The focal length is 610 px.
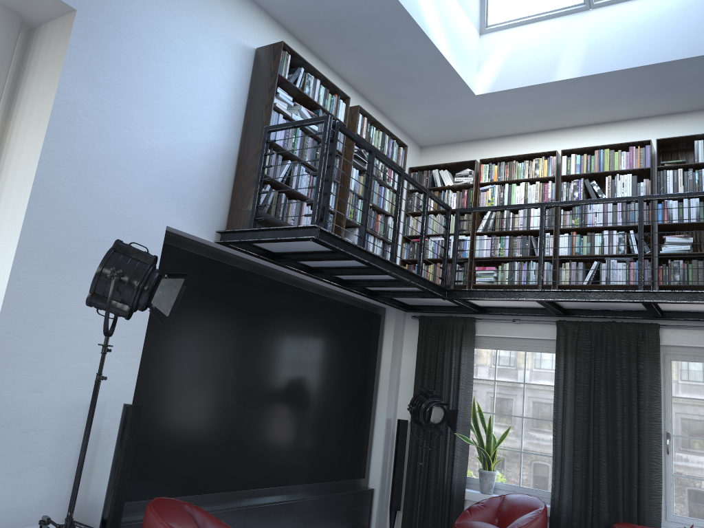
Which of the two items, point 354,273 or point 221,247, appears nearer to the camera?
point 221,247

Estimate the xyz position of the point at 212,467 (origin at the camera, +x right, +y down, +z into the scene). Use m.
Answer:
(-1.08, 1.76, 4.71)

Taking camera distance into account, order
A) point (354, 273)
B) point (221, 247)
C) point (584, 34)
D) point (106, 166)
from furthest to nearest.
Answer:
point (584, 34) → point (354, 273) → point (221, 247) → point (106, 166)

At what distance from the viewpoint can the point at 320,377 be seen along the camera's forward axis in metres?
5.92

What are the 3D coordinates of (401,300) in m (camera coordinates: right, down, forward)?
(0.56, 0.68, 6.83)

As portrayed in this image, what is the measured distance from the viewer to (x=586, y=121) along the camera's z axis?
6.53 meters

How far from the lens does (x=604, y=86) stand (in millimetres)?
5806

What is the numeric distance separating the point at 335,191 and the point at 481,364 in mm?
2652

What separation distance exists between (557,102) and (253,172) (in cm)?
334

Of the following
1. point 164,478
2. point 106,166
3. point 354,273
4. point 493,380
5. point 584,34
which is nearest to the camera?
point 106,166

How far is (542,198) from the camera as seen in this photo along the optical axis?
6411 millimetres

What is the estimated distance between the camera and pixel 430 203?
711 centimetres

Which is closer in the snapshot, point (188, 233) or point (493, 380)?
point (188, 233)

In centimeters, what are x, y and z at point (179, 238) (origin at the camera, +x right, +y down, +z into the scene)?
(-128, -1, 451)

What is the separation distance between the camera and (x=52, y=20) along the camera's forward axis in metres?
3.89

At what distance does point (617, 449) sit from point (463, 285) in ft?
7.03

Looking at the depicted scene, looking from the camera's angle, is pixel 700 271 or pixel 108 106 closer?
pixel 108 106

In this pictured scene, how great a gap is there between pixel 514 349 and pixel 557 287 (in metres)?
0.90

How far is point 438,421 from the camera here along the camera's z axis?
5.95 m

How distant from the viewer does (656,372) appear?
5.56 metres

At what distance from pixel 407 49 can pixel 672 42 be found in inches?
90.6

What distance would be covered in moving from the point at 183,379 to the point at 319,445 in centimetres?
191

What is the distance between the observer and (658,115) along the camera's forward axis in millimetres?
6225
